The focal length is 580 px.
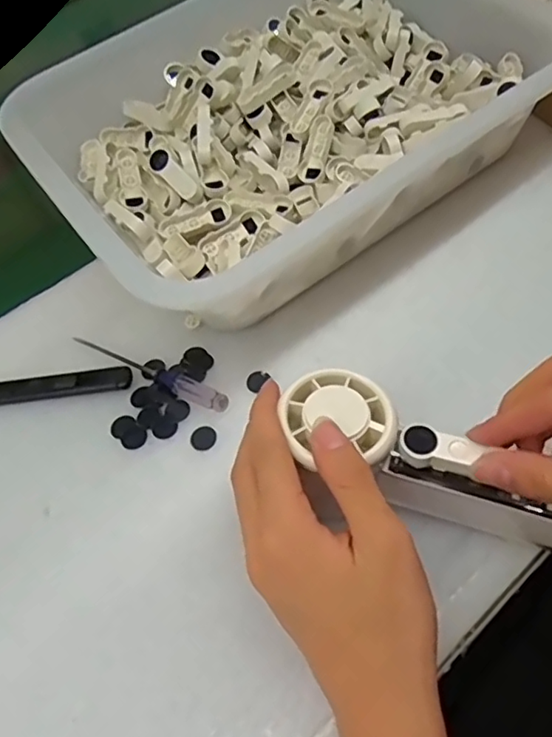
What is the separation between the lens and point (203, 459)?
13.36 inches

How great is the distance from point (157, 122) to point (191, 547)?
0.306 meters

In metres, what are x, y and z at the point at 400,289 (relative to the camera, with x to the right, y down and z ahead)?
(0.084, -0.053, 0.381)

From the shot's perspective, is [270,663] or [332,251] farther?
[332,251]

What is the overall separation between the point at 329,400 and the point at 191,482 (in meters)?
0.105

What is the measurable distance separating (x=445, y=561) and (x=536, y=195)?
27.3 cm

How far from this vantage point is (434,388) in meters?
0.338

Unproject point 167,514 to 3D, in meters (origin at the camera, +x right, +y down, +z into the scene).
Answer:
(-0.059, 0.080, 0.327)

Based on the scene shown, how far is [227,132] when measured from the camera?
427 mm

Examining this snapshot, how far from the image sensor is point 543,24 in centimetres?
38.5

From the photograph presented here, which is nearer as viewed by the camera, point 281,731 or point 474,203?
point 281,731

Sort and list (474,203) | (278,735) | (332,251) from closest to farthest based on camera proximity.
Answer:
1. (278,735)
2. (332,251)
3. (474,203)

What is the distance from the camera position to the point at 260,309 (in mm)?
362

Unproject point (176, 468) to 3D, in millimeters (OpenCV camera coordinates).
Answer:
(-57, 57, 339)

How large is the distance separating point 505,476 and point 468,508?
0.157 feet

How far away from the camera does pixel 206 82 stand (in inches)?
16.80

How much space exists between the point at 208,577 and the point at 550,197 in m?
0.341

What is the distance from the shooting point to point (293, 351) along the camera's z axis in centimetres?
37.0

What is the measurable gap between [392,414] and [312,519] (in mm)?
68

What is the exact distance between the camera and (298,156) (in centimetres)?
41.3

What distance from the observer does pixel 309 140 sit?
0.410 m

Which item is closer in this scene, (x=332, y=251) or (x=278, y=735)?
(x=278, y=735)

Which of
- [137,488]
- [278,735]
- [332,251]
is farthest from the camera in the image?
[332,251]
